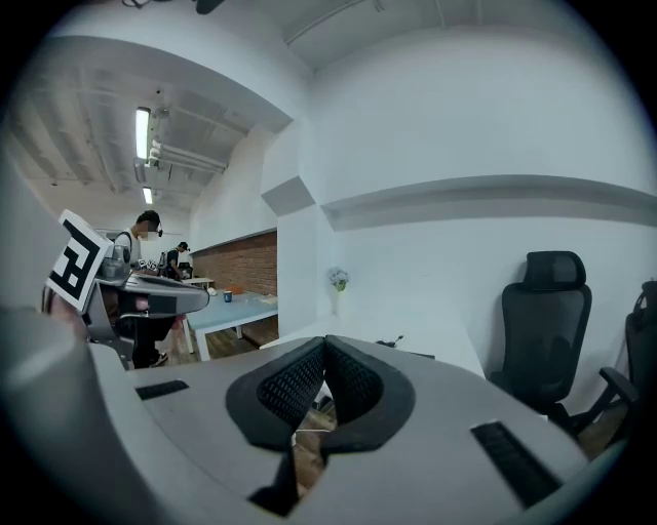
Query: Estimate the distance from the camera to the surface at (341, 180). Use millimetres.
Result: 852
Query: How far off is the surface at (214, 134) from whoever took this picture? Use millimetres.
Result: 1701
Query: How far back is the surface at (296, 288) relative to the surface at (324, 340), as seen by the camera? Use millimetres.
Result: 920
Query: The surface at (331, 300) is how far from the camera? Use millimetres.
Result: 1009
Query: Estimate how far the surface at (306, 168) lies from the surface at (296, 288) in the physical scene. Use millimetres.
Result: 771
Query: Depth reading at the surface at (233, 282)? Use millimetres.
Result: 2036
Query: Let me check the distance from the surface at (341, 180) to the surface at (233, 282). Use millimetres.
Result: 2034
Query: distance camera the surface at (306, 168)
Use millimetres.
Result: 861
